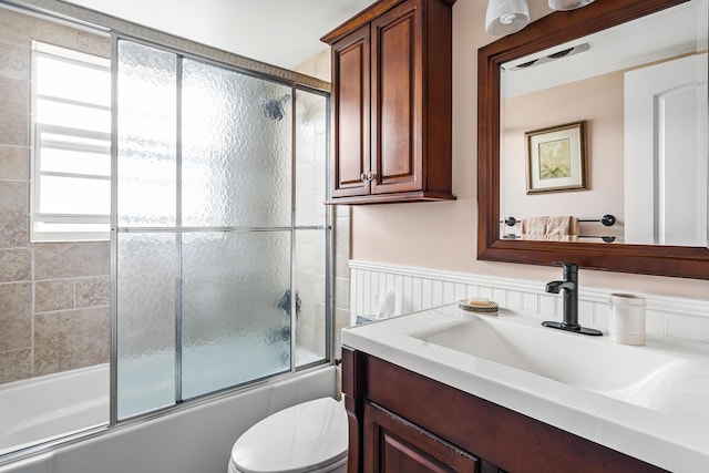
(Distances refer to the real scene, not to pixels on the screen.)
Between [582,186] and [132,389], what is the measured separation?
1.82 m

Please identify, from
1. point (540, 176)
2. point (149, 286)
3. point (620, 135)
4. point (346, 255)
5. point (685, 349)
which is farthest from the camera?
point (346, 255)

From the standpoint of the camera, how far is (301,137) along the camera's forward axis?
202 cm

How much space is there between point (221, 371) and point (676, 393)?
166 centimetres

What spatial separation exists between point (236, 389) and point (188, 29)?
1.90m

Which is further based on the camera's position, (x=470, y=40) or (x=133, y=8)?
(x=133, y=8)

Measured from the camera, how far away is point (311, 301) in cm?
208

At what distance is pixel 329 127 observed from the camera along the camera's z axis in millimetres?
2119

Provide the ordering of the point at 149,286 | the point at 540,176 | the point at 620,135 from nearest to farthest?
the point at 620,135 < the point at 540,176 < the point at 149,286

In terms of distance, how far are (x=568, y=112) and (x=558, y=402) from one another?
918 mm

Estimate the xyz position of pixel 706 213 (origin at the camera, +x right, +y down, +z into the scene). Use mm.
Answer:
(864, -57, 886)

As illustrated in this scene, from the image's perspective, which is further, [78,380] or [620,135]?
[78,380]

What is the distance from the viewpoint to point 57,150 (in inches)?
83.1

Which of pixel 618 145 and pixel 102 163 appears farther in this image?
pixel 102 163

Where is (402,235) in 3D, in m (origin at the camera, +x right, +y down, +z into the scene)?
(0.22, -0.01, 1.68)

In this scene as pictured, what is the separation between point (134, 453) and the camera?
145cm

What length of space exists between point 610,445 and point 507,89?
1.14m

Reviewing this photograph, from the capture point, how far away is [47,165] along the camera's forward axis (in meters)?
2.07

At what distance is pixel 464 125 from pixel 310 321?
1.33 m

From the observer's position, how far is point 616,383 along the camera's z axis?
85 cm

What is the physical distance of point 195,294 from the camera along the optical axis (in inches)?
64.7

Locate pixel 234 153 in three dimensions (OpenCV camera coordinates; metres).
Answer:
(-0.58, -0.40, 1.75)

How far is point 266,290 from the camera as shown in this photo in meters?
1.87
